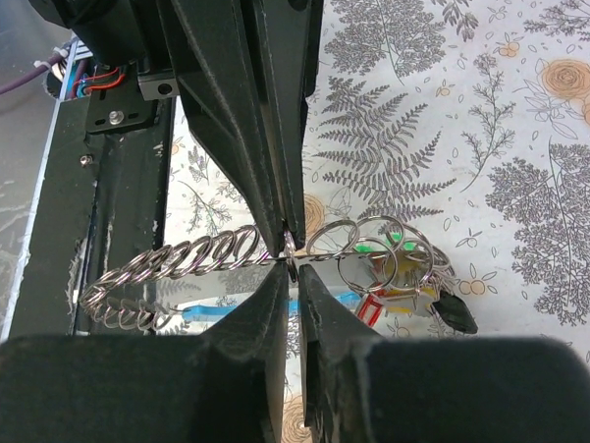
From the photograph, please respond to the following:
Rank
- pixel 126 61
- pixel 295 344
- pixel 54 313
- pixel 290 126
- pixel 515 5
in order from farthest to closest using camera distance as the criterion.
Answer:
pixel 126 61 > pixel 515 5 > pixel 54 313 > pixel 295 344 > pixel 290 126

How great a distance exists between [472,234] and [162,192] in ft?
0.816

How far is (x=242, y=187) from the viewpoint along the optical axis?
150 mm

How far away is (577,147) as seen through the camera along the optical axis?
0.903 ft

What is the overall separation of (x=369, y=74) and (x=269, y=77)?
246 mm

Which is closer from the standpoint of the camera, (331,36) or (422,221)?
(422,221)

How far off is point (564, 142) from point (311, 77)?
0.216 metres

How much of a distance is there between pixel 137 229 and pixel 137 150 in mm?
80

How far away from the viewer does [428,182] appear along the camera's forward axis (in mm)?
287

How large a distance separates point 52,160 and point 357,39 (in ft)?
1.020

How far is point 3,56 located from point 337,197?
440 millimetres

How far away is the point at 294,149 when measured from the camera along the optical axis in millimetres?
124

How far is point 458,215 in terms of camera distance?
0.273m

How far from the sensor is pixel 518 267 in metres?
0.252

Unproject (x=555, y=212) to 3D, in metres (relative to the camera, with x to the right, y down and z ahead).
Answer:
(0.178, -0.006, 0.261)

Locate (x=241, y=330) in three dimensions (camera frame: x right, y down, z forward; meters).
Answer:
(-0.011, 0.024, 0.083)

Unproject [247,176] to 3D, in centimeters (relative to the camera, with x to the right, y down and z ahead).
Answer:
(-1.6, -1.5, 12.7)

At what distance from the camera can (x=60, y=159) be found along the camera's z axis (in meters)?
0.364

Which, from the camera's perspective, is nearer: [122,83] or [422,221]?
[422,221]

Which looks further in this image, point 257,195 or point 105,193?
point 105,193

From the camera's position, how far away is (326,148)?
31.5 cm

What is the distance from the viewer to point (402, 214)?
11.08 inches

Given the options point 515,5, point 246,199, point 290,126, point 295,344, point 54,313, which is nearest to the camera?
point 290,126
